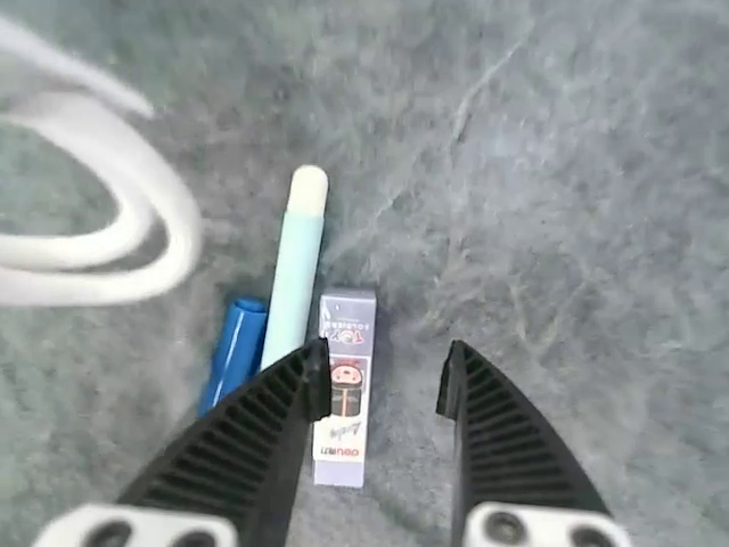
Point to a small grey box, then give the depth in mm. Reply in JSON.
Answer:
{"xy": [344, 427], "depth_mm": 152}

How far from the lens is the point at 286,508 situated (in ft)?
0.318

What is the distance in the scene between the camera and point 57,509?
0.573 feet

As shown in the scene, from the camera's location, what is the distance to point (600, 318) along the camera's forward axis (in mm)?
162

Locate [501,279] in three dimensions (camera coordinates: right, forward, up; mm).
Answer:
(40, 161, -2)

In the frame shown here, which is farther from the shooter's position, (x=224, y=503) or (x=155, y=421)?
(x=155, y=421)

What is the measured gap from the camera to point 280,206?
0.159 metres

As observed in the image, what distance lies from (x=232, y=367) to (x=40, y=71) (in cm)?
10.7

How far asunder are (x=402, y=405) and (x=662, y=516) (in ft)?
0.311

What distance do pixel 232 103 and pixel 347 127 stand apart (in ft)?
0.116

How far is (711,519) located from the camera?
171mm

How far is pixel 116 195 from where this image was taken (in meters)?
0.159

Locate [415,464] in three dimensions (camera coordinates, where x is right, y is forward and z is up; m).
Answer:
(0.013, 0.170, -0.063)

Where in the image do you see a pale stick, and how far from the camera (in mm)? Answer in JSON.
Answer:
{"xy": [297, 262], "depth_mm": 152}

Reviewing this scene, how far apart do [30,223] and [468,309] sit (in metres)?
0.140

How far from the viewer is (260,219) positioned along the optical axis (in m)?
0.159

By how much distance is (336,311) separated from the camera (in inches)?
5.79

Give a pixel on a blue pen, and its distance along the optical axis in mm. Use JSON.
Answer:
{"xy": [234, 348], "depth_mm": 157}
